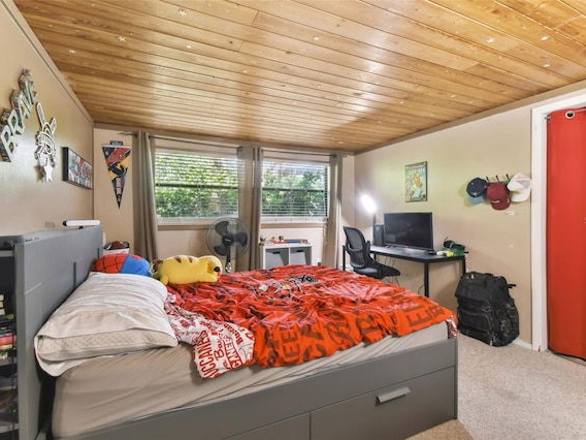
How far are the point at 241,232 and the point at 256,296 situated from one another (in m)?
1.74

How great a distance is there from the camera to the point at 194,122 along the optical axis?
11.1ft

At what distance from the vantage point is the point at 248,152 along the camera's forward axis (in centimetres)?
418

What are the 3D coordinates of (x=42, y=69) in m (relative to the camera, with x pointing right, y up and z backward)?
(-1.55, 0.93, -1.84)

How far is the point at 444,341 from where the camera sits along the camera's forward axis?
175cm

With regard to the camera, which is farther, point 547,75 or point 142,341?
point 547,75

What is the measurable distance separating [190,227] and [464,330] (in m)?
3.37

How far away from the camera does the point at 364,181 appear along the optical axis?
4.77m

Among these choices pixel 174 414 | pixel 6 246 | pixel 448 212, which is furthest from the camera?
pixel 448 212

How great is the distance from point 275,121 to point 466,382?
9.67 feet

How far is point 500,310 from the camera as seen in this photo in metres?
2.78

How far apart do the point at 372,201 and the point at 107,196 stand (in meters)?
3.57

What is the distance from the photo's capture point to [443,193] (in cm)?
352

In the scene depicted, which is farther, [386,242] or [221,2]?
[386,242]

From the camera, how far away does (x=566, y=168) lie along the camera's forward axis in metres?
2.52

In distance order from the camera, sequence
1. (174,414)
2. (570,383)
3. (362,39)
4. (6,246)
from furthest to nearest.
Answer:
(570,383) → (362,39) → (174,414) → (6,246)

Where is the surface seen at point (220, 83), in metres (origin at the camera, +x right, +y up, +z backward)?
(-0.58, 1.08, -2.36)

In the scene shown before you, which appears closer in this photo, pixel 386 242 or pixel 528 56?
pixel 528 56

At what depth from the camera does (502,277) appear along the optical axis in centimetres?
288

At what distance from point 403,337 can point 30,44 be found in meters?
2.61

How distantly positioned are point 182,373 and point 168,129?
326 centimetres

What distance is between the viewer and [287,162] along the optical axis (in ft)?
15.1

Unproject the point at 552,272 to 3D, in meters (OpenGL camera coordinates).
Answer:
(2.26, -0.45, -2.63)
